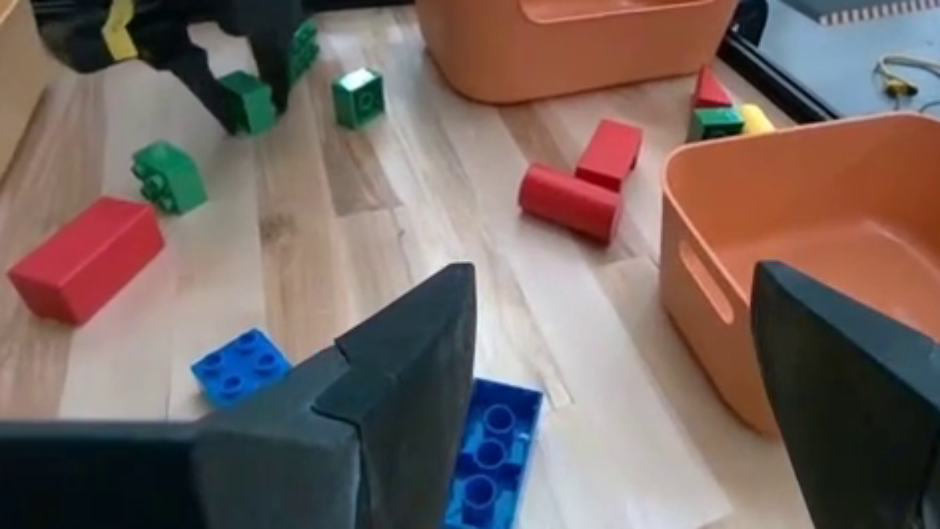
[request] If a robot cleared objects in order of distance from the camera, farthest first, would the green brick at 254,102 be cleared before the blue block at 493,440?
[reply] Yes
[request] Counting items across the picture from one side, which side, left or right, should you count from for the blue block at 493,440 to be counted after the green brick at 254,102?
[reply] Left
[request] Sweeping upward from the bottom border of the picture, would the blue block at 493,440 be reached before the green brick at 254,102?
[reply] Yes
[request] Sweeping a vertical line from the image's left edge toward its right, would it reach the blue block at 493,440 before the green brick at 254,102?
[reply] No
